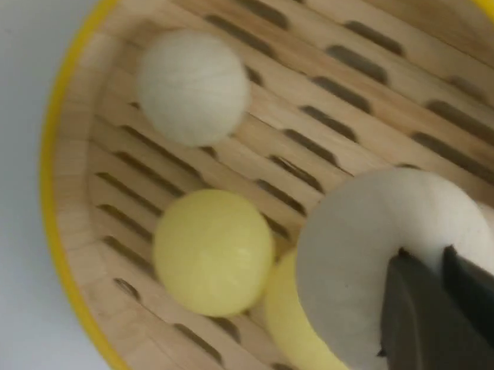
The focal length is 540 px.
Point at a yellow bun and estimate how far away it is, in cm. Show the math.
Position in the image: (214, 241)
Edge pixels: (193, 310), (232, 193)
Span in the image = √((232 - 193)² + (310 - 193)²) = 123 px
Real span ≈ 5.5 cm
Distance = focal length × real span / span in the image = 540 × 5.5 / 123 = 24.1 cm
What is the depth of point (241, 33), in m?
0.25
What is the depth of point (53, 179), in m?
0.25
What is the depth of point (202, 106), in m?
0.23
